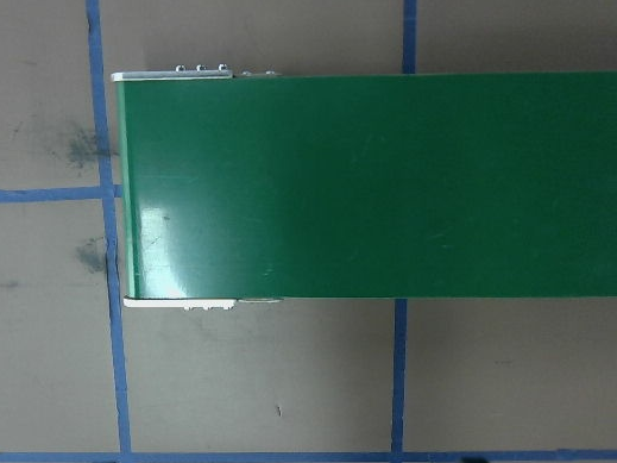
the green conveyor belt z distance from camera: 0.372 m.
